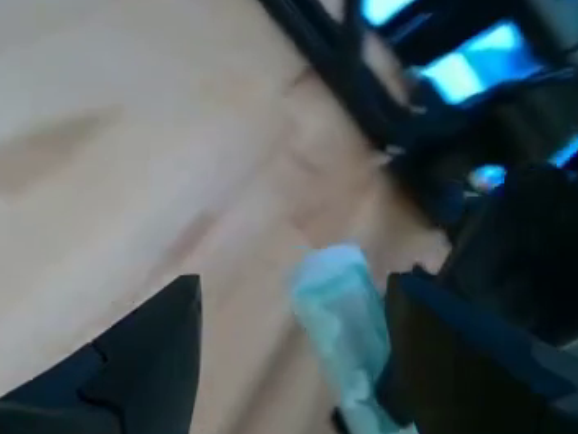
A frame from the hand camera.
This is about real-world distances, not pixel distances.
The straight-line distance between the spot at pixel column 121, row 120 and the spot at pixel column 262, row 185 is 0.12 m.
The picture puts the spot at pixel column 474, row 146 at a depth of 0.54 m.
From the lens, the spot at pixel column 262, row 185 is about 0.42 m away.
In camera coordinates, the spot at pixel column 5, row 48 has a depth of 0.31 m.
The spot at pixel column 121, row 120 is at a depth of 0.35 m.
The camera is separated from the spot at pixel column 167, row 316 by 0.08 m.
